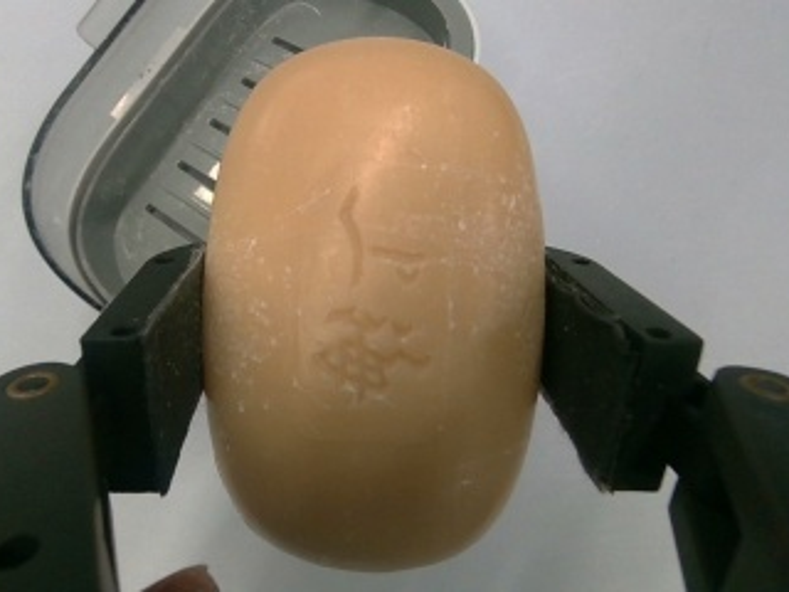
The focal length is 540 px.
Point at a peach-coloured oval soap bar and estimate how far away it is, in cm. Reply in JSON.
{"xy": [373, 302], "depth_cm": 7.3}
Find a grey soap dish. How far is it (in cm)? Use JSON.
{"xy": [126, 149], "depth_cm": 16.2}
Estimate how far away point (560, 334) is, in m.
0.090
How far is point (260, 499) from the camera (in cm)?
8.3
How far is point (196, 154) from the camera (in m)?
0.166
